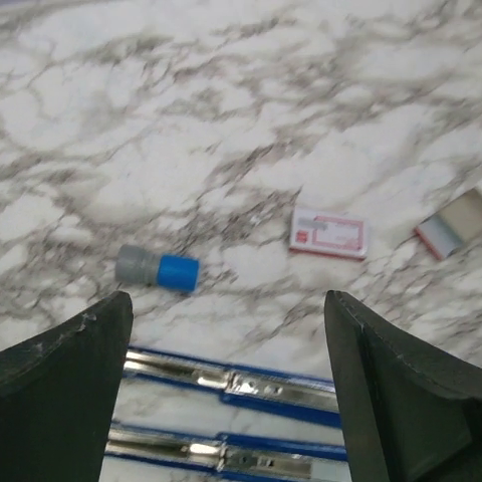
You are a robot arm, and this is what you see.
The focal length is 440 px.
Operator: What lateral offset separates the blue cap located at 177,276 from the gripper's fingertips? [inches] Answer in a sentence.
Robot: The TCP must translate sideways to align with the blue cap located at 177,276, by 2.0 inches to the left.
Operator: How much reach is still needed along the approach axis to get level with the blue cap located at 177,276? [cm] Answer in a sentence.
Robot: The along-axis distance from the fingertips to the blue cap located at 177,276 works out to 12.3 centimeters.
